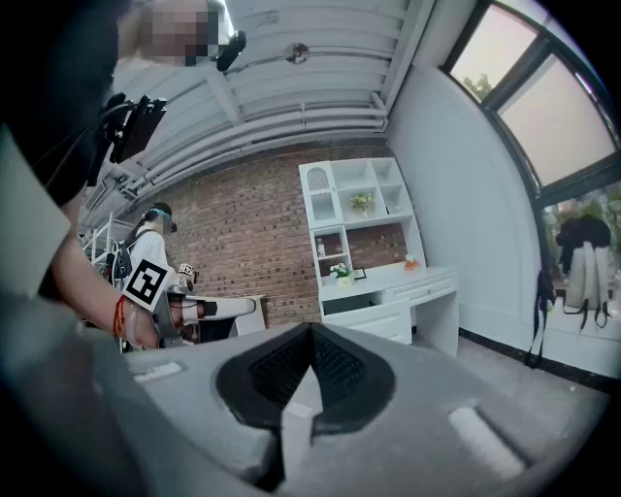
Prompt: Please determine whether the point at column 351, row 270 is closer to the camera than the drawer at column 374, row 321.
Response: No.

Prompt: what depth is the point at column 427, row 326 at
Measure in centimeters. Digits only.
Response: 112

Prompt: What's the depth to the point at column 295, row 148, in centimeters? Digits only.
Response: 172

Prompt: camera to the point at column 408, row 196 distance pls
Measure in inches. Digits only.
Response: 49

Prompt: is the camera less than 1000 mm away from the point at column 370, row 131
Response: No.

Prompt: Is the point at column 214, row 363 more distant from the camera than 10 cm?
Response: No.

